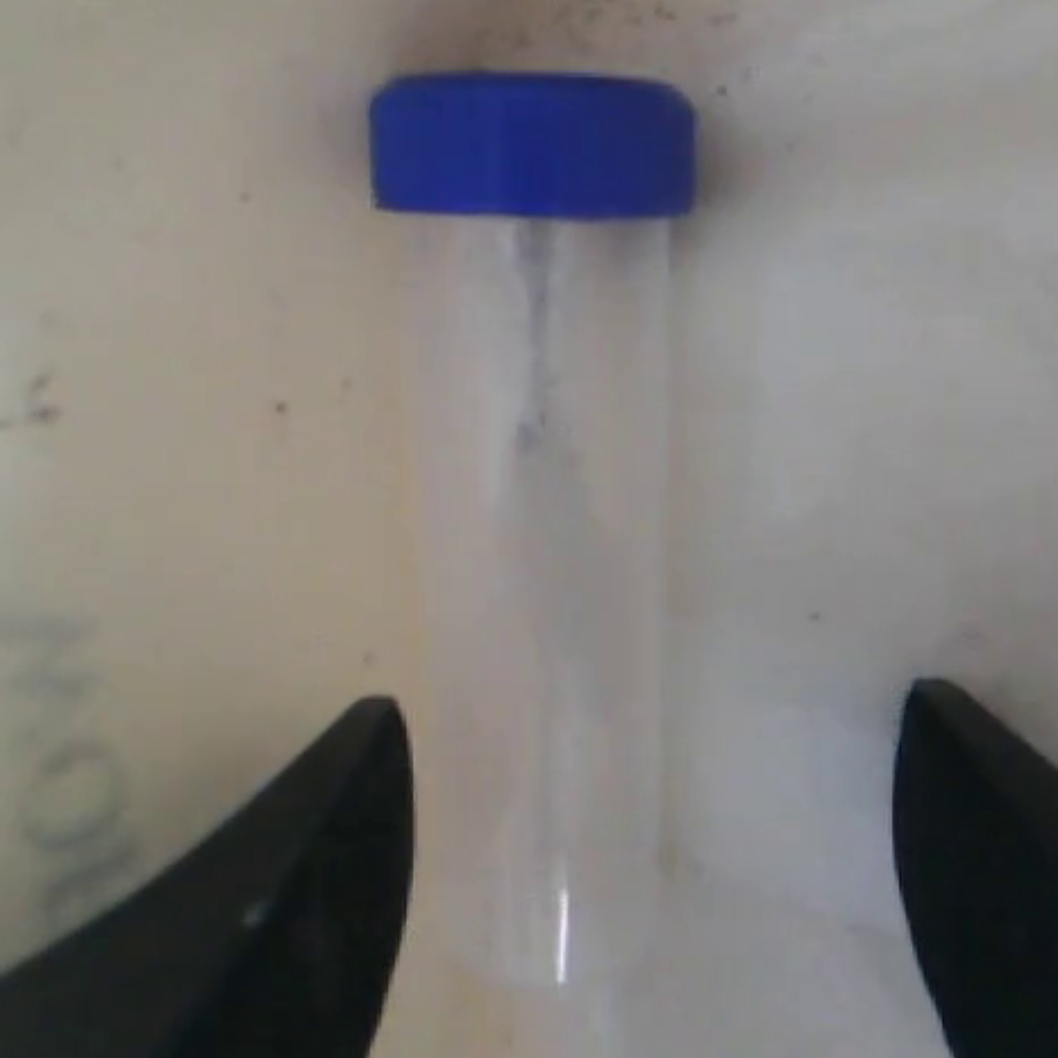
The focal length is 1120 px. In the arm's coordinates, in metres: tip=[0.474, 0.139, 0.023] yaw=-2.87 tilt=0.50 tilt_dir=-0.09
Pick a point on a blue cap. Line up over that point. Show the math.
Blue cap: at (571, 146)
Going straight down, the gripper lands at: (706, 717)
Gap right in the image: about -0.003 m
Gap up in the image: about 0.064 m
Image right, in the arm's axes = (cos(yaw), sin(yaw)) = (cos(-2.87), sin(-2.87)) = (-0.963, -0.268)
Image up, in the arm's axes = (-sin(yaw), cos(yaw)) = (0.268, -0.963)
Move = gap right * image right + gap up * image up = -0.003 * (-0.963, -0.268) + 0.064 * (0.268, -0.963) = (0.020, -0.061) m
New position = tip + move = (0.474, 0.139) + (0.020, -0.061) = (0.494, 0.078) m
Distance to move = sqrt(0.020^2 + (-0.061)^2) = 0.064 m
Lined up already (within 0.02 m)? 0.064 >= 0.02, so no
